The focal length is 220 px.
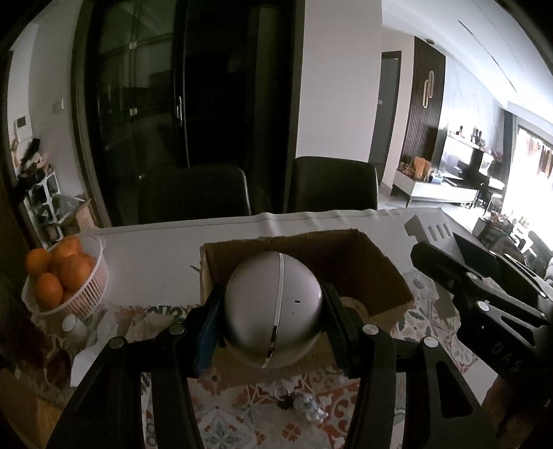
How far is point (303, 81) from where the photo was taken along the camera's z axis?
1108mm

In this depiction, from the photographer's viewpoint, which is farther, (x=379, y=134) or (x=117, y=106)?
(x=379, y=134)

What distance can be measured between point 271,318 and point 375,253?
0.784 feet

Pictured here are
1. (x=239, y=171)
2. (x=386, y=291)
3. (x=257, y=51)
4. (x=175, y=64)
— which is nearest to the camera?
(x=386, y=291)

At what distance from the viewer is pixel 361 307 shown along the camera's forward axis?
0.291 metres

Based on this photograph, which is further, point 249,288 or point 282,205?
point 282,205

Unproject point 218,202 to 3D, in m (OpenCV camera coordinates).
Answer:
(-0.176, -0.068, 0.633)

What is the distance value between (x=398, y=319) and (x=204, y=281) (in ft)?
0.765

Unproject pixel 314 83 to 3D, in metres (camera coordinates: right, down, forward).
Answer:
(0.242, -0.891, 1.128)

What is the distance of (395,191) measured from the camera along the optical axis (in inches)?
102.66

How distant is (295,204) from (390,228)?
14.20 inches

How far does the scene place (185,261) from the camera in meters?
0.445

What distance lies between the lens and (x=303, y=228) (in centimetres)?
57.7

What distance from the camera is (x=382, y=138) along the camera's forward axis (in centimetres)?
273.3

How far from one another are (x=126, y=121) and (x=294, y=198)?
4.196ft

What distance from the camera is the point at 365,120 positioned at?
1332 millimetres

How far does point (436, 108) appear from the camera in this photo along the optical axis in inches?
78.99

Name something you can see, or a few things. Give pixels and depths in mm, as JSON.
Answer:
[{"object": "open brown cardboard box", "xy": [345, 262], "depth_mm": 341}, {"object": "small white figurine", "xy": [310, 411], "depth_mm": 195}]
